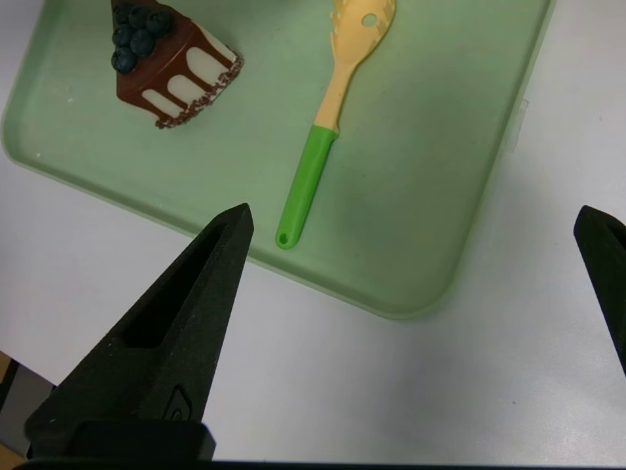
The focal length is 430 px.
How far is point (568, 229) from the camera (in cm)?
22.4
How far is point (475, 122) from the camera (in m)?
0.243
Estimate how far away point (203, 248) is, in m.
0.100
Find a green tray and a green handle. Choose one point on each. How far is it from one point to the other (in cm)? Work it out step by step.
Green tray: at (434, 97), depth ≈ 25.2 cm
Green handle: at (321, 136), depth ≈ 25.5 cm
Gap in the image plane ≈ 7.1 cm
Depth gap = 25.5 − 25.2 = 0.3 cm
Straight-line distance = √(gap in the image plane² + depth gap²) = √(7.1² + 0.3²) = 7.1 cm
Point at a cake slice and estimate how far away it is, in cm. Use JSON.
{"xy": [175, 66], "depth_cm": 25.8}
